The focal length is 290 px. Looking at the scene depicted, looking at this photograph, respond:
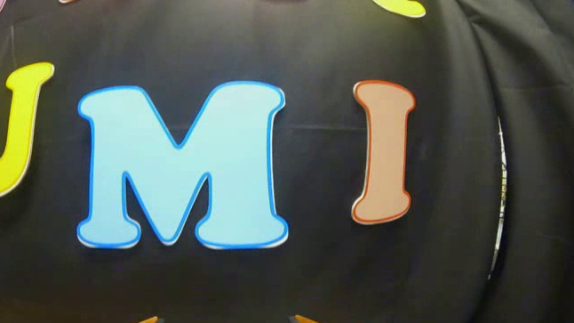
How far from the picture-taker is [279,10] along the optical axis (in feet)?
1.590

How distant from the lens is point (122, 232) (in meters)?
0.368

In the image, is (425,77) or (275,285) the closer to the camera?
(275,285)

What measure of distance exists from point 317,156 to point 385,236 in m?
0.233

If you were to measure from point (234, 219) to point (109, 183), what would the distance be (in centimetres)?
20.5

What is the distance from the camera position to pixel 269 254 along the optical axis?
17.56 inches

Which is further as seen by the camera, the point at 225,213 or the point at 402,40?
the point at 402,40

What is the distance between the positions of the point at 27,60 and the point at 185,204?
18.99 inches

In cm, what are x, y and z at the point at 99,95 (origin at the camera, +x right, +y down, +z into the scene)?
(-29.6, -13.6, 37.9)

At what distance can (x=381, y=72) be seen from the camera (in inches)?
20.44

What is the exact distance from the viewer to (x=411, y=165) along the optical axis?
53.5 centimetres

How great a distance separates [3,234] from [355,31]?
2.781 feet

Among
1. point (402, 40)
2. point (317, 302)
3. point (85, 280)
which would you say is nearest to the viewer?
point (85, 280)

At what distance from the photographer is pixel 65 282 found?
35.6 centimetres

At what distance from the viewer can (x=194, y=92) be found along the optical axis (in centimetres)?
42.4

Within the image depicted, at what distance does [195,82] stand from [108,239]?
1.053 feet

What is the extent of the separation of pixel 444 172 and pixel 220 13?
0.572m

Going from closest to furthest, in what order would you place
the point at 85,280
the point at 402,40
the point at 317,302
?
the point at 85,280, the point at 317,302, the point at 402,40

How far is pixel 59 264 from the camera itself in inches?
13.97

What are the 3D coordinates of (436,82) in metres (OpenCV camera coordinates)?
(0.346, -0.210, 0.559)

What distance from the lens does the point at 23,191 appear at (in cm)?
34.2

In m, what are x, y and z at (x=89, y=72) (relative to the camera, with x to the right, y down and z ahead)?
(-0.330, -0.195, 0.389)

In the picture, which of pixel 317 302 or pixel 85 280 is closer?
pixel 85 280
